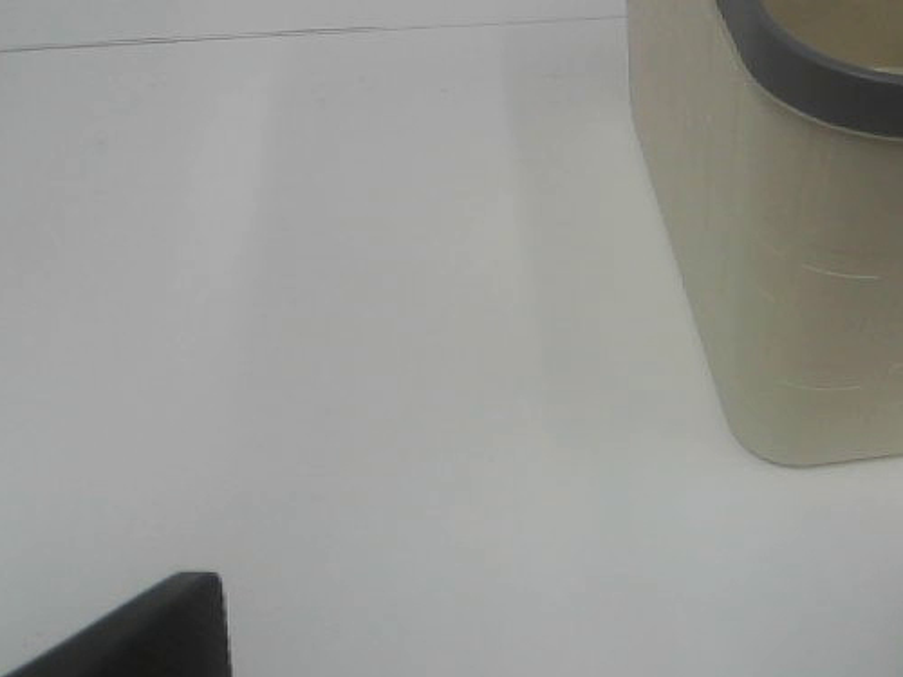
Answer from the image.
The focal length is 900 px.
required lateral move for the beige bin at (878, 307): right
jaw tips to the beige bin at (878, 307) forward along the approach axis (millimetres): 215
